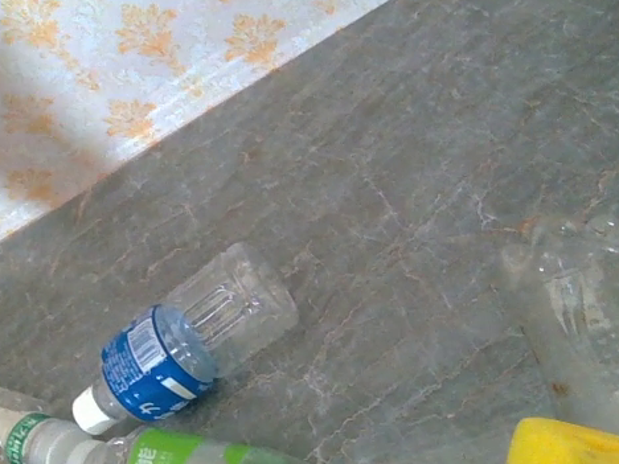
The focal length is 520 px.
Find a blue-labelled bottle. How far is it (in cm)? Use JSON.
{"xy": [234, 308], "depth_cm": 30.1}
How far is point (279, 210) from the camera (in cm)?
39.6
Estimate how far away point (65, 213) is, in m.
0.559
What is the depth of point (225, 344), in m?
0.307
